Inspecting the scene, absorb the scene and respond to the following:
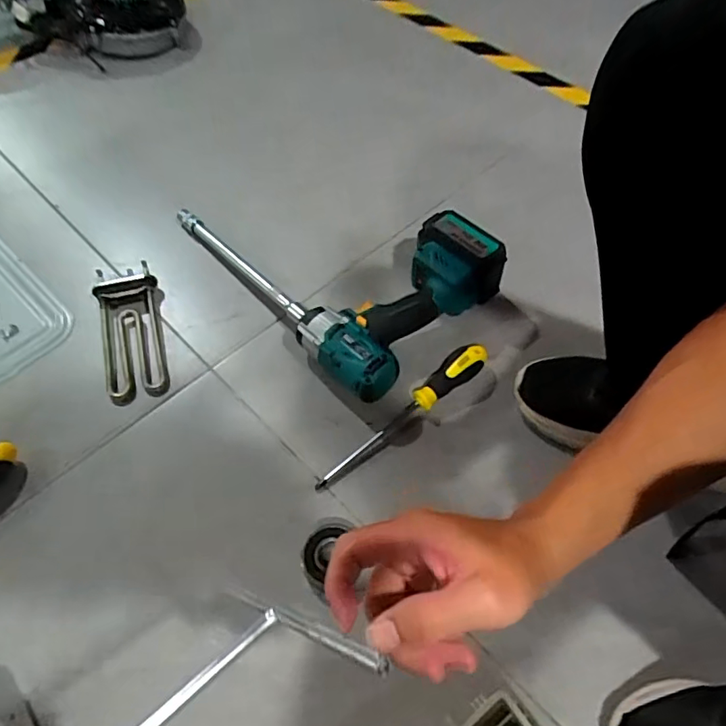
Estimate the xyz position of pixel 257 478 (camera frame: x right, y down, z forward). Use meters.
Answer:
(-0.110, 0.121, 0.564)

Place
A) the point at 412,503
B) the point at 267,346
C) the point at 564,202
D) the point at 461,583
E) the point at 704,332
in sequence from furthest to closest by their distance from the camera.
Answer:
the point at 564,202 > the point at 267,346 > the point at 412,503 > the point at 704,332 > the point at 461,583

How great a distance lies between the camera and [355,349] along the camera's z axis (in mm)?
586

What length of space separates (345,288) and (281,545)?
0.330 m

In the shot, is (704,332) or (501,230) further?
(501,230)

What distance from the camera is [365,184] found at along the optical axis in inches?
35.96

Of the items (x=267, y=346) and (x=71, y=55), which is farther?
(x=71, y=55)

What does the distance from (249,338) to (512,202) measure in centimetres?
46.5

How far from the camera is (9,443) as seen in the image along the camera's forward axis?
55.3cm

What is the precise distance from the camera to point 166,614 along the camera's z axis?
0.494 metres

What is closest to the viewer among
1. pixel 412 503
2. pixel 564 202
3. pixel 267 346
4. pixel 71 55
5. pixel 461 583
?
pixel 461 583

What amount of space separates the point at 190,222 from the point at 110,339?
0.626 ft

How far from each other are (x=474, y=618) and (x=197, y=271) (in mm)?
583

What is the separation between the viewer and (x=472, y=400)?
0.623 m

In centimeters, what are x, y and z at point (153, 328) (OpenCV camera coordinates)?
(-25.3, -4.1, 65.4)

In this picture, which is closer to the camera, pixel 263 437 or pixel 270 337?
pixel 263 437

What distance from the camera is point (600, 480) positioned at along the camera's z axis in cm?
29.9

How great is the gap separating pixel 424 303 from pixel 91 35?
740mm

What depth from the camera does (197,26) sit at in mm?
1001

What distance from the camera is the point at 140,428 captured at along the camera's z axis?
589mm

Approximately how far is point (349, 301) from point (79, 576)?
0.423 m

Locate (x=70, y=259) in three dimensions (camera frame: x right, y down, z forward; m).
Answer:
(-0.386, -0.137, 0.715)

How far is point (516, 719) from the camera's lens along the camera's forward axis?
0.447 m
